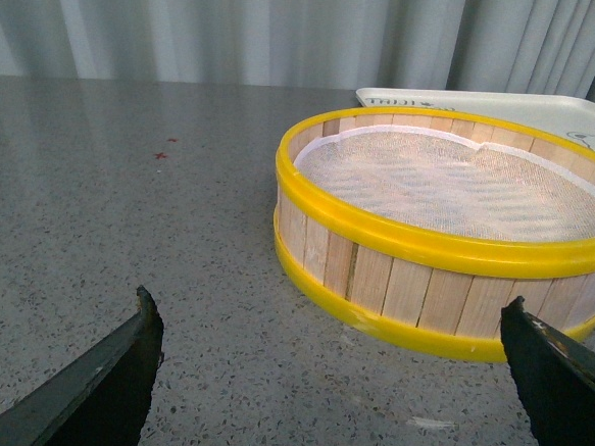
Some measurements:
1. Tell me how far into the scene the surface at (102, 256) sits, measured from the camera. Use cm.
25.8cm.
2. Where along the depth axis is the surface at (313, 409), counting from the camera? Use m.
0.172m.
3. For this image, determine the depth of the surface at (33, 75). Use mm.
706mm.
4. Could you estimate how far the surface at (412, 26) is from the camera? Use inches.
26.6in.
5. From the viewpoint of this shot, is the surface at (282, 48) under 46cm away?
Nope.
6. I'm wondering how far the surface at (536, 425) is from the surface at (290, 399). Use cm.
10.9cm.
